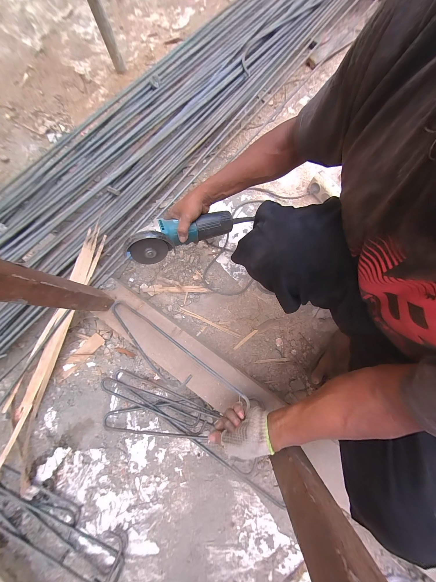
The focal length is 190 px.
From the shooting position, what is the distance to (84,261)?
0.540m

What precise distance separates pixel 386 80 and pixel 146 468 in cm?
85.5

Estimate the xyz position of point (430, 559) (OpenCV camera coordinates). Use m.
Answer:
(0.256, 0.324, 0.226)

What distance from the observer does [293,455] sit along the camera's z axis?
0.360m

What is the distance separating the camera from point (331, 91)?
9.33 inches

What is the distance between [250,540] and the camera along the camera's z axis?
0.496 metres

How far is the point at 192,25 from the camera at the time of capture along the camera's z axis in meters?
0.819

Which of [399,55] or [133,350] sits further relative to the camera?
[133,350]

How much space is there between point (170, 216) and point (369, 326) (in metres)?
0.481

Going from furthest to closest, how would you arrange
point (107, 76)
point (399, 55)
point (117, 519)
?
point (107, 76), point (117, 519), point (399, 55)

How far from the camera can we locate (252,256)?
287 millimetres

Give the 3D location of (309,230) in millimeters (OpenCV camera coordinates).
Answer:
(125, -83, 257)

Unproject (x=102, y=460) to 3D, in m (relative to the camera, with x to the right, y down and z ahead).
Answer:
(-0.327, 0.481, 0.530)

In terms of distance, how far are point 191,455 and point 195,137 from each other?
1003mm

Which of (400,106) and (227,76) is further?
(227,76)

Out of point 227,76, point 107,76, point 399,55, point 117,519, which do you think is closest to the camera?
point 399,55

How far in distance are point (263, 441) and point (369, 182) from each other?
0.448 m

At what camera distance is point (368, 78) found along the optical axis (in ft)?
0.592

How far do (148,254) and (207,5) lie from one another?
122.1 cm

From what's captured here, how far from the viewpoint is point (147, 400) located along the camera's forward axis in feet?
1.806

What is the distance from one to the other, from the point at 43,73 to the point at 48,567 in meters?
1.678

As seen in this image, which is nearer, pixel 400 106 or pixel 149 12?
pixel 400 106

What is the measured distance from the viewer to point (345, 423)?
0.948 feet
